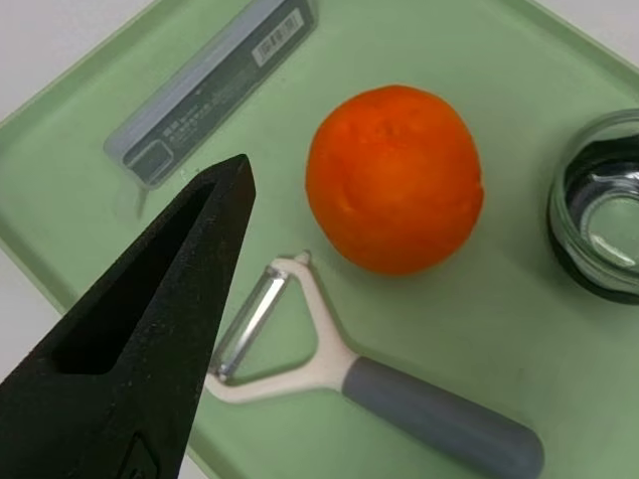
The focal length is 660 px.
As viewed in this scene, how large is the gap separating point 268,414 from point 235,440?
0.054 feet

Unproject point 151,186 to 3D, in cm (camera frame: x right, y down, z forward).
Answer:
(-7.9, -2.6, 33.8)

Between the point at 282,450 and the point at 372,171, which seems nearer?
the point at 372,171

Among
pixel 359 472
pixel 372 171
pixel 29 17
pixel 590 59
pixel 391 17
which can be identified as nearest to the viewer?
pixel 372 171

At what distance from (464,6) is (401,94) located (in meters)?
0.125

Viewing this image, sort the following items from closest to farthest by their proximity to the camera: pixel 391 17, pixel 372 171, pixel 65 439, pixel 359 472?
pixel 65 439, pixel 372 171, pixel 359 472, pixel 391 17

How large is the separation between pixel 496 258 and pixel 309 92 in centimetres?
13.2

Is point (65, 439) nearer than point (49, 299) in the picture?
Yes

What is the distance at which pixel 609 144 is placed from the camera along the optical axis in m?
0.265

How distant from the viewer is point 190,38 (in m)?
0.373

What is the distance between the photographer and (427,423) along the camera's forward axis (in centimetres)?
25.7

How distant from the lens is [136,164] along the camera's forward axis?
31.9cm

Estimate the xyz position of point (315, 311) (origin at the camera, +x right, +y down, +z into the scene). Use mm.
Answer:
(0, 31, 292)

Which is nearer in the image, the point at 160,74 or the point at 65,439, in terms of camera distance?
the point at 65,439

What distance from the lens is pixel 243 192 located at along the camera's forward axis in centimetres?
11.8

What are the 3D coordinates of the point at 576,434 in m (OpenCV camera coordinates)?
(0.106, 0.081, 0.259)

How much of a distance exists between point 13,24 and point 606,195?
0.342 meters

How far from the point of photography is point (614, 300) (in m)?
0.263

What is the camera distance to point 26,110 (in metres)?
0.363

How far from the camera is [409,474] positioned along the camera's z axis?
26.9 centimetres

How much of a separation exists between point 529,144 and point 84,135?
0.229m

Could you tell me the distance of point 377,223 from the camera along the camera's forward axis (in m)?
0.244

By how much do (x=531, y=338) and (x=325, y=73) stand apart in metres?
0.173
